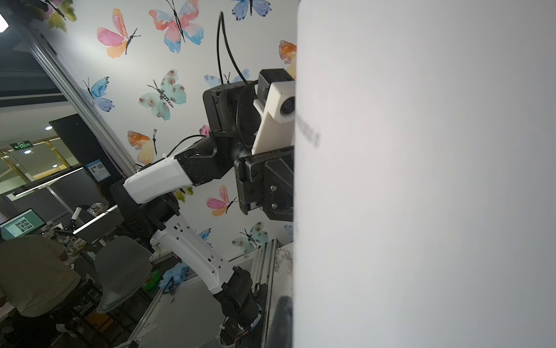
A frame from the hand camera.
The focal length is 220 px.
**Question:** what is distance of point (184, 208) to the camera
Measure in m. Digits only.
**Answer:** 0.838

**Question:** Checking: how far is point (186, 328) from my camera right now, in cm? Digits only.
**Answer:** 70.2

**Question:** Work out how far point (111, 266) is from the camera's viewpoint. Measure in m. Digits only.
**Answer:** 1.520

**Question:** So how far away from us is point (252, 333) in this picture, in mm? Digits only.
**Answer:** 552

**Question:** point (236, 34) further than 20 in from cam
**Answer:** Yes

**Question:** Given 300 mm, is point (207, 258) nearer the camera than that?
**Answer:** No

